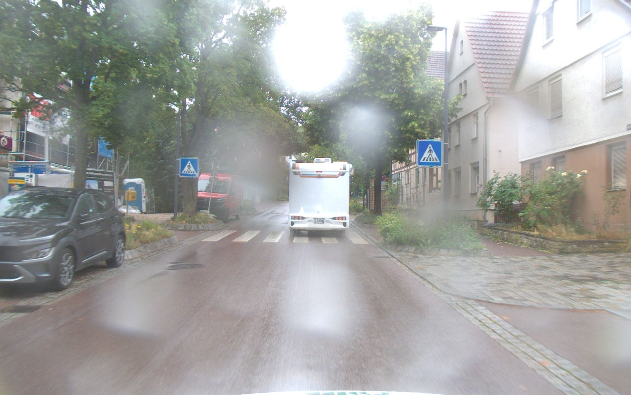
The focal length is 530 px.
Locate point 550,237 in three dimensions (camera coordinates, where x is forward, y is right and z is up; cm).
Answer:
(1492, 647, -115)

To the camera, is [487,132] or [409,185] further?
[409,185]

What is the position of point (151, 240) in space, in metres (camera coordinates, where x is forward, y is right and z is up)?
(14.54, -4.62, -1.19)

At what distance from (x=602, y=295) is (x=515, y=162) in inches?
653

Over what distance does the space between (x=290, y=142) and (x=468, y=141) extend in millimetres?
13381

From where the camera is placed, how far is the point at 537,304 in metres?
7.82

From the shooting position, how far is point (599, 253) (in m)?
13.9

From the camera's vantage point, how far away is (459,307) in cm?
762

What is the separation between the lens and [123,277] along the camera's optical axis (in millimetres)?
9850

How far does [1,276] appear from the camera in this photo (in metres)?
7.66

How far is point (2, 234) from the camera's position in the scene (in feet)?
25.4

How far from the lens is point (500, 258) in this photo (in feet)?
43.7

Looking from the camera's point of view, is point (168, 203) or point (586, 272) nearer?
point (586, 272)

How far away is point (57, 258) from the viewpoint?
8022mm

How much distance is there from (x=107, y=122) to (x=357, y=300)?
664 centimetres

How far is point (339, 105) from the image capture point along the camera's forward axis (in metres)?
25.6

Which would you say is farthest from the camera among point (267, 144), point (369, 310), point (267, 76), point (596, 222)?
point (267, 144)

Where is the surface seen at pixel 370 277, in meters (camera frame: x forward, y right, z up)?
(10.26, 0.97, -1.53)

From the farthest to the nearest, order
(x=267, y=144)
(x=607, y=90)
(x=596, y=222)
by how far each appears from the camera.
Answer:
(x=267, y=144) > (x=607, y=90) > (x=596, y=222)

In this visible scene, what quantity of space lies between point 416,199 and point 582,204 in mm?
19271

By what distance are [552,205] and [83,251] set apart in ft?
41.8

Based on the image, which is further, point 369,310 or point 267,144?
point 267,144

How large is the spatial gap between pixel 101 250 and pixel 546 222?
43.1 feet
